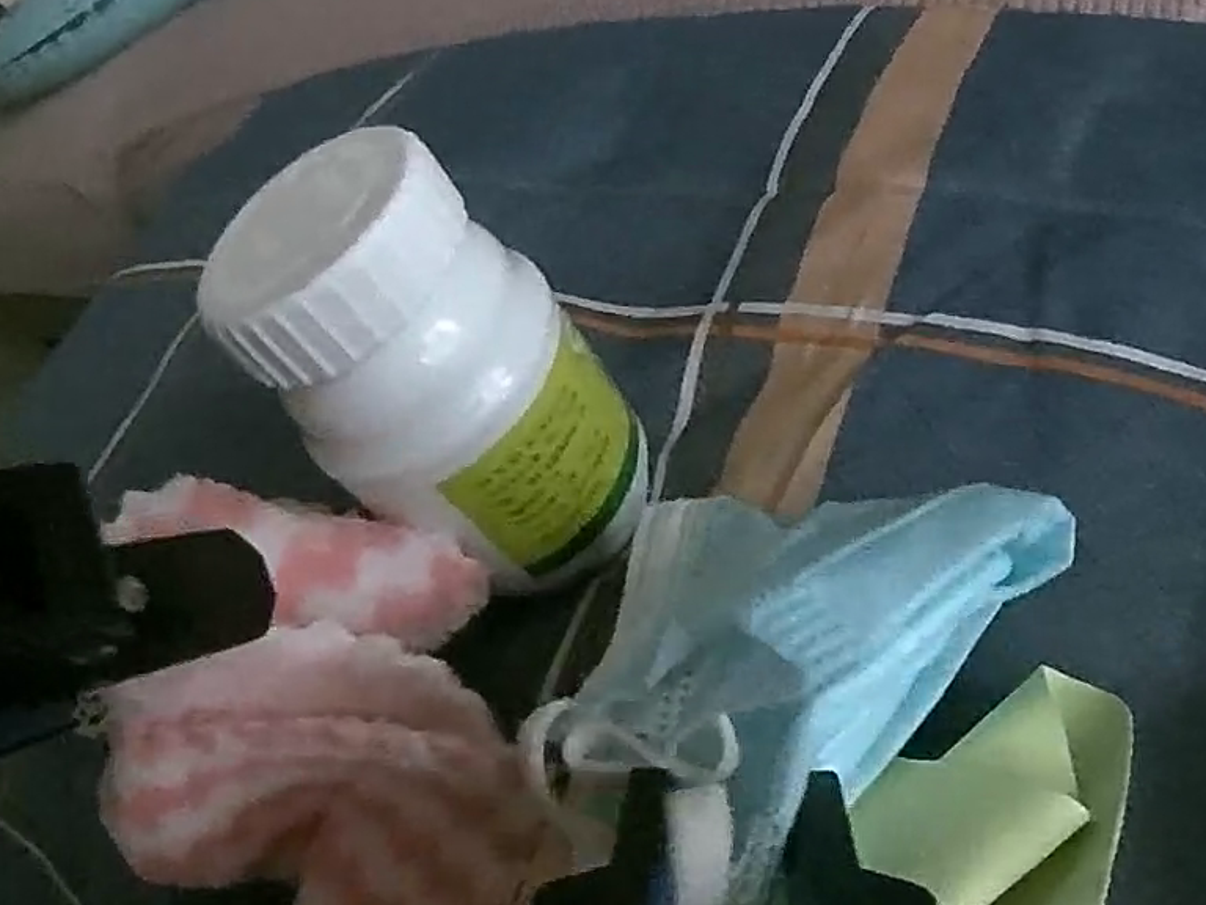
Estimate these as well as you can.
Q: Please report the distance between the lens and the white bottle.
A: Roughly 15.9 cm
Q: Work out how far the light blue face mask is from the camera's viewpoint.
A: Roughly 13.1 cm
Q: The white bottle — how wide is it in reality?
A: Roughly 5.4 cm
Q: Compute the norm of the vector from the cloth at pixel (324, 758) to the light blue face mask at pixel (768, 652).
A: Roughly 8.8 cm
